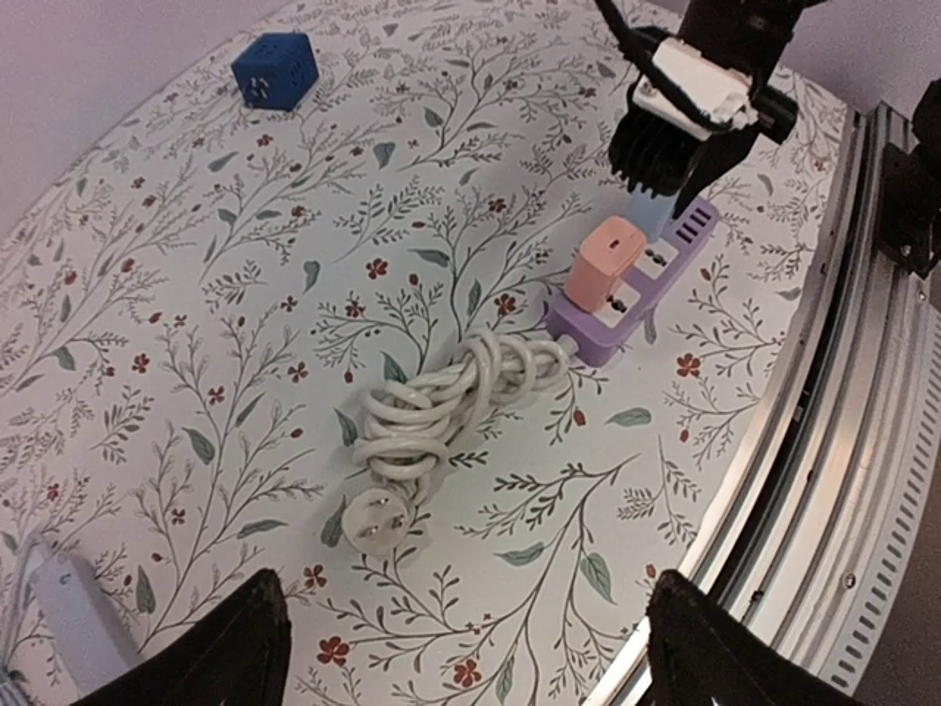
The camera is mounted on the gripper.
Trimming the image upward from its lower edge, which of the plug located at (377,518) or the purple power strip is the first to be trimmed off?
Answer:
the plug
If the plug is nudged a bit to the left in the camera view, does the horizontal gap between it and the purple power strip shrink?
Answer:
no
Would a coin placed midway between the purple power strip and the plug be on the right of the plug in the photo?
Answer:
yes
